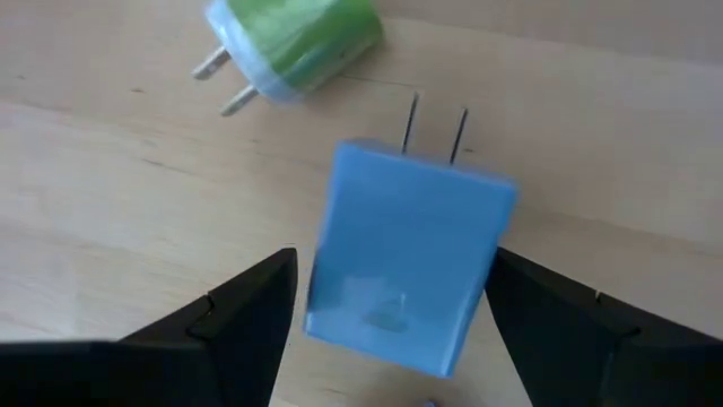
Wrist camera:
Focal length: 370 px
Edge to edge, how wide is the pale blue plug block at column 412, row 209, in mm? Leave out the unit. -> 41
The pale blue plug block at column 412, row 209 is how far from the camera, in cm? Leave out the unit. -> 8.5
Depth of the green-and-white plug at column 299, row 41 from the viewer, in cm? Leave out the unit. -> 8.6
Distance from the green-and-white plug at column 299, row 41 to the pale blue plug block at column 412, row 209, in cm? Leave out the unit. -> 4.8
